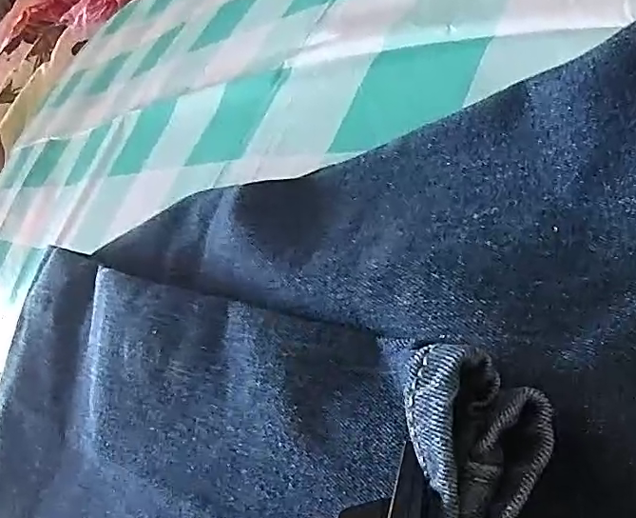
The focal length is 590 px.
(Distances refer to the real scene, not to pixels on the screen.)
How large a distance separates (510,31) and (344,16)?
0.365 ft

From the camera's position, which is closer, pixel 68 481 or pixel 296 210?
pixel 296 210

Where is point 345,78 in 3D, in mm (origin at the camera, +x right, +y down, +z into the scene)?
(9, -78, 246)

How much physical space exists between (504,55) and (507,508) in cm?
15.7

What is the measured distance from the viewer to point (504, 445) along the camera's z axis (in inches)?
3.96

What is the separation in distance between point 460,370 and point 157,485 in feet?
0.42

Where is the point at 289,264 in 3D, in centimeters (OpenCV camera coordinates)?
(-0.9, 0.2, 18.3)

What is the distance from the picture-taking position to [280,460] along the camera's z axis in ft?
0.50

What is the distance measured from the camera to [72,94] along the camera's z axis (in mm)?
617

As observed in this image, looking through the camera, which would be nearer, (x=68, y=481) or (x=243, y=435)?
(x=243, y=435)

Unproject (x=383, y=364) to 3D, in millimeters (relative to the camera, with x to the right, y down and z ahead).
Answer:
(16, 26, 142)

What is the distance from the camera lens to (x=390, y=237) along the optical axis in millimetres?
161

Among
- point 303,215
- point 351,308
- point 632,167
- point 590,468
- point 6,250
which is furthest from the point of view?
point 6,250

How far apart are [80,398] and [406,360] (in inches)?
6.73

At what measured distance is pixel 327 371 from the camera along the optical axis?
0.15 m

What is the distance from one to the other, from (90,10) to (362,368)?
925mm

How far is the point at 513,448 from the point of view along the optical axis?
10.0cm

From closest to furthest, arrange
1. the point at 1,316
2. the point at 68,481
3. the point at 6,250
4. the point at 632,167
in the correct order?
the point at 632,167
the point at 68,481
the point at 1,316
the point at 6,250

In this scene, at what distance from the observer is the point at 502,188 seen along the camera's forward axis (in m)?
0.14

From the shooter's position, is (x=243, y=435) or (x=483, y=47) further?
(x=483, y=47)

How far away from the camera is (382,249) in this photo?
0.528 feet

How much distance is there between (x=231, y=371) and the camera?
0.18m

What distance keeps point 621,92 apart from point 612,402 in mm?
78
